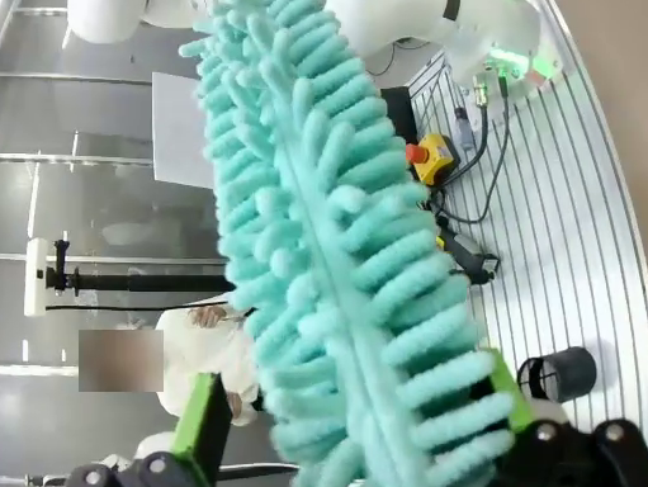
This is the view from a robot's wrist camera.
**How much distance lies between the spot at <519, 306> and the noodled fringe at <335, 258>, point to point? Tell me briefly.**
They're about 68.3 cm apart.

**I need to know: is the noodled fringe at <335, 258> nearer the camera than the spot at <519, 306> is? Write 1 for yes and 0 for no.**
1

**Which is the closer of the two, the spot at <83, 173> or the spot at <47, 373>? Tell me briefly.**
Closer: the spot at <47, 373>

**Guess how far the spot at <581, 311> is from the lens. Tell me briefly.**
Approximately 60.4 cm.

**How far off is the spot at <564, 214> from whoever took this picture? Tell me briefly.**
64.0 cm.

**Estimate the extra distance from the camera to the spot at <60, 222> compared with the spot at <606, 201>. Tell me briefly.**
By about 192.7 cm.

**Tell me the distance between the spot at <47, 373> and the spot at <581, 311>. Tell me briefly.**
Just about 259.4 cm.

